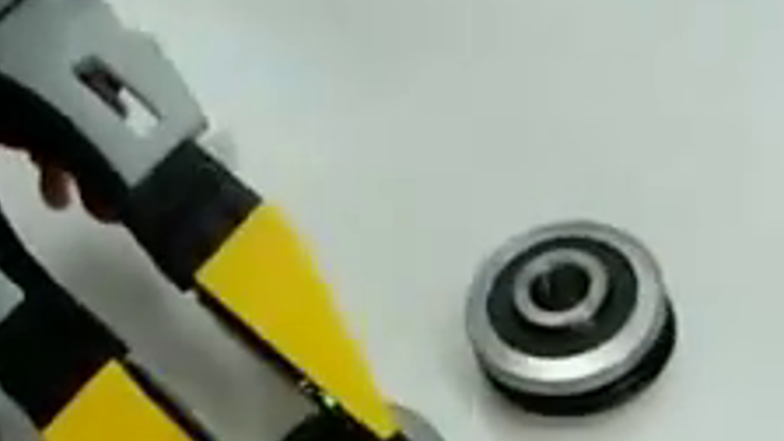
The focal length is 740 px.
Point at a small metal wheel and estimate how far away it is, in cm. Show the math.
Position in the image: (568, 313)
Opposite edges: (474, 351), (663, 288)
Apparent size = sqrt((663 - 474)^2 + (351 - 288)^2) = 199 px
True size: about 4.0 cm
Distance = focal length * true size / apparent size = 740 * 4.0 / 199 = 14.9 cm
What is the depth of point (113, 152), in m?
0.137
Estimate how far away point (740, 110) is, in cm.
19.9
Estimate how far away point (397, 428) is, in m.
0.136
